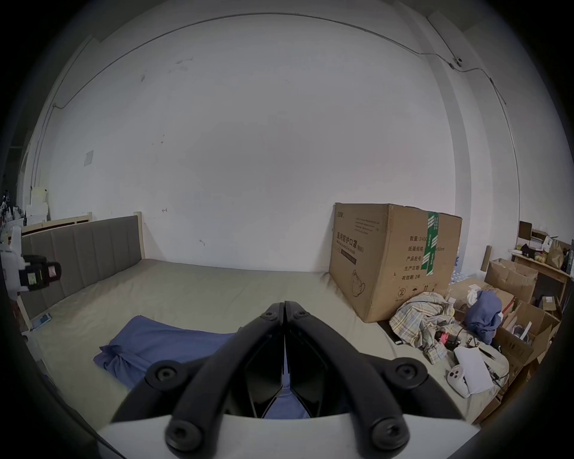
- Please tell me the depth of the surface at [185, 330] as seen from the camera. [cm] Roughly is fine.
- 47 cm
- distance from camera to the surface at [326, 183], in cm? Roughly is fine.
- 111 cm
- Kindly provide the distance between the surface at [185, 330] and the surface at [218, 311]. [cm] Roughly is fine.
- 18 cm
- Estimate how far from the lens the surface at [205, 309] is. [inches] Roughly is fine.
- 25 in
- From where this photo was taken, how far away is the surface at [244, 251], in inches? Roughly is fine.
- 45 in
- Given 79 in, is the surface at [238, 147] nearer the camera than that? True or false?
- true
